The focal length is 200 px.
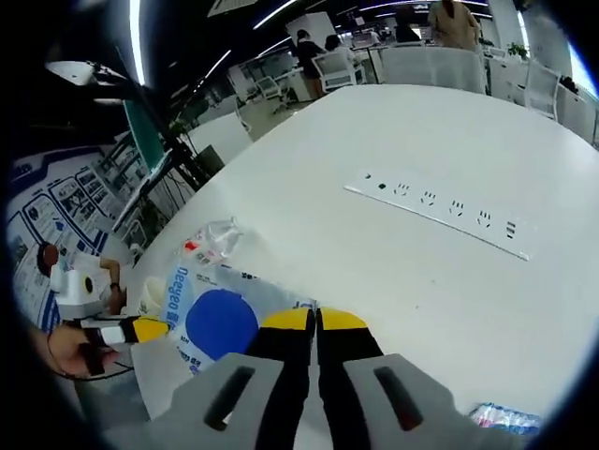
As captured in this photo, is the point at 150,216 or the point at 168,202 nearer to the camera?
the point at 168,202

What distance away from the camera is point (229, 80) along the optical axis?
12.851 feet

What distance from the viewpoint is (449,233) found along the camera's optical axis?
0.19 metres

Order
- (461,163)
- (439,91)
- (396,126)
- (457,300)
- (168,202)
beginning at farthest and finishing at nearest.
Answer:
1. (168,202)
2. (439,91)
3. (396,126)
4. (461,163)
5. (457,300)

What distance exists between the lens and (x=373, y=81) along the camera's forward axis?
268.8 cm

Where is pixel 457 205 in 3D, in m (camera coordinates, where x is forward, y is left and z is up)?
(0.204, -0.190, 0.017)

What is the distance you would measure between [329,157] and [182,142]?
0.54 metres

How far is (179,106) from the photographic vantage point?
3.62 meters

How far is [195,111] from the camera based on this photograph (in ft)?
12.90

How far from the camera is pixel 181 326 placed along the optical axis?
6.72 inches

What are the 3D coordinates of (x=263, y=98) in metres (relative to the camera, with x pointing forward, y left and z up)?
(4.083, 1.139, 2.915)

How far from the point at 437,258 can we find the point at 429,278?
0.085 ft

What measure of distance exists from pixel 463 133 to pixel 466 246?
272mm

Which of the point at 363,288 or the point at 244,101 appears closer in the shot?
the point at 363,288

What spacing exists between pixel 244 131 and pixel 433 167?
79.28 inches

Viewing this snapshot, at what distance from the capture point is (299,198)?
1.086 ft

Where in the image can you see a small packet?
(511,417)

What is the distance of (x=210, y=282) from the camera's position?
188mm
